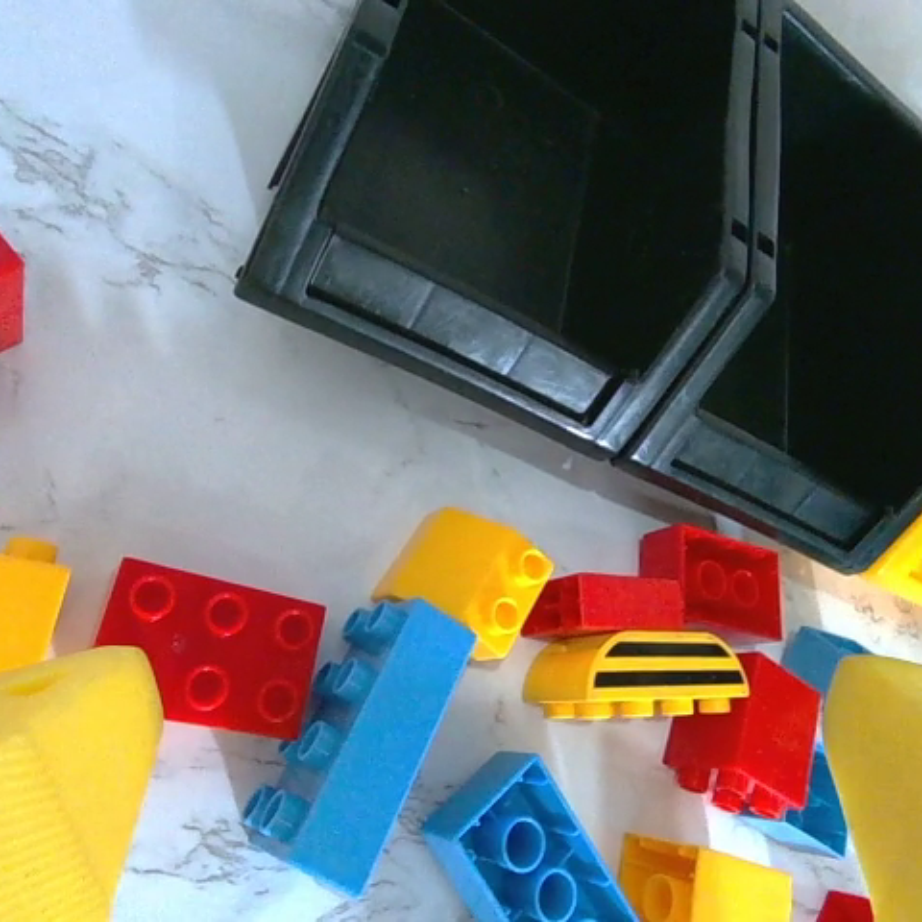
If the photo were rotated 180 degrees, which side of the long blue lego at x=362, y=740 would the striped yellow lego at x=636, y=673 be on, right or left? Format: JSON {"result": "left"}
Moving rightward in the image from the flat red lego at x=214, y=646, is the gripper heading toward or away from the striped yellow lego at x=636, y=673? Format: JSON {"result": "toward"}
Rotate this picture by 180°. Which side is the flat red lego at x=214, y=646 on relative to the long blue lego at x=362, y=740, left or right? Format: JSON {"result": "right"}
